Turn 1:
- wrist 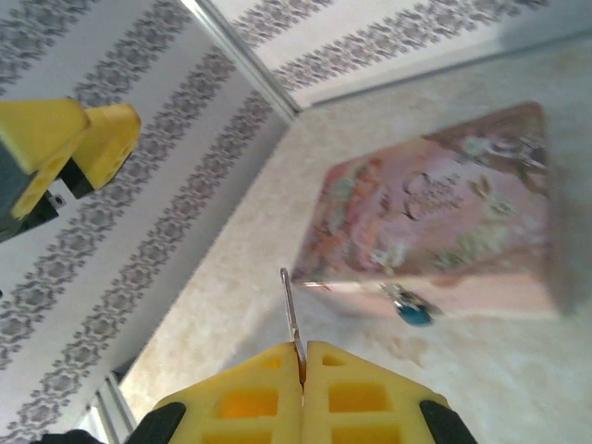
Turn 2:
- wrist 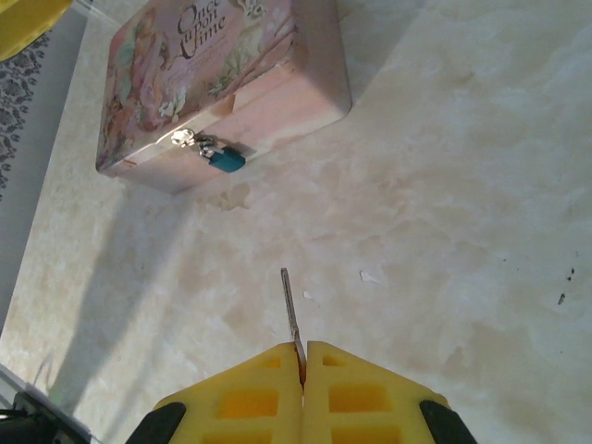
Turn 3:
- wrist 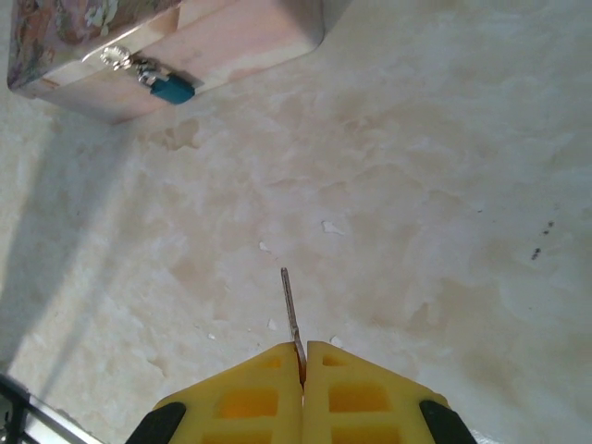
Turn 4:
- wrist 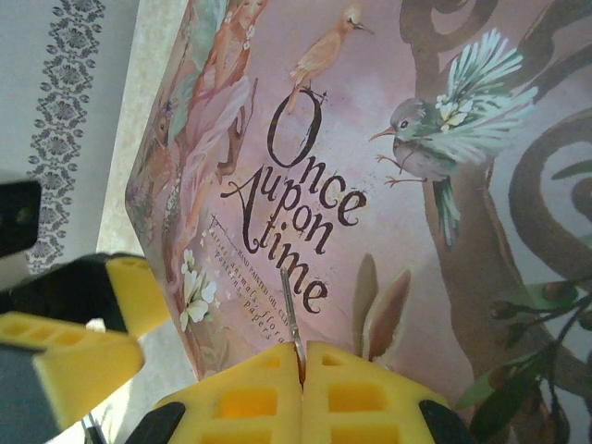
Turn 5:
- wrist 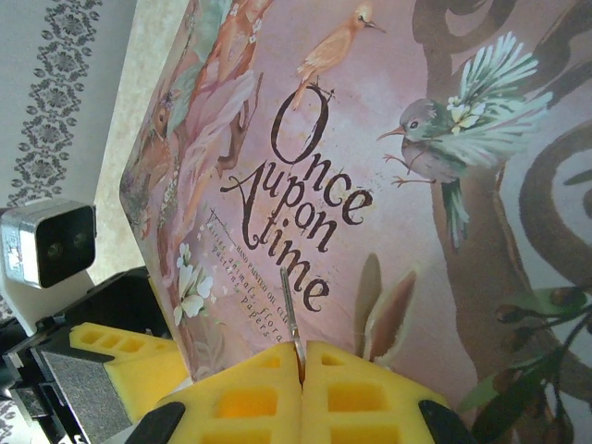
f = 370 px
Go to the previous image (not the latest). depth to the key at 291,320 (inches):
4.4
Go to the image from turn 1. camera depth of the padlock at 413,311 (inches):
13.2
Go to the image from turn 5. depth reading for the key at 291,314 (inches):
4.4
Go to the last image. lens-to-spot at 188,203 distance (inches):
6.7
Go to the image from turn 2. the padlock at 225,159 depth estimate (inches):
12.9
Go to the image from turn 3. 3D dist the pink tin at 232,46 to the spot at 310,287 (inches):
6.8
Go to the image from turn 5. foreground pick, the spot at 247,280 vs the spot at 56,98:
spot at 247,280
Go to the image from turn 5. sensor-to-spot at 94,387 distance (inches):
6.7
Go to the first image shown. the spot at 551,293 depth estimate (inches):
10.3
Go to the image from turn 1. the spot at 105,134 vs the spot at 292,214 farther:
spot at 292,214
